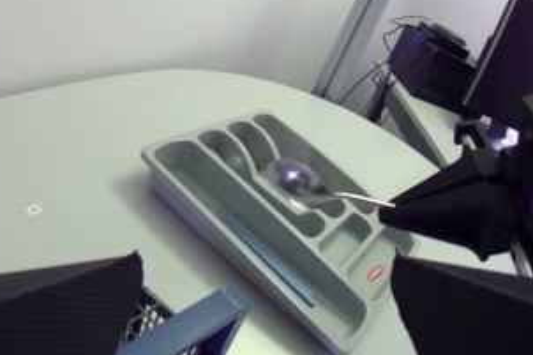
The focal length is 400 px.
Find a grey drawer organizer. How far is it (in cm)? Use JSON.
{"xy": [339, 265], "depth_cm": 50.2}
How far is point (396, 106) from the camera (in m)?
1.365
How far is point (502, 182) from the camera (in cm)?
23.7
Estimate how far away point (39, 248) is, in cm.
39.4
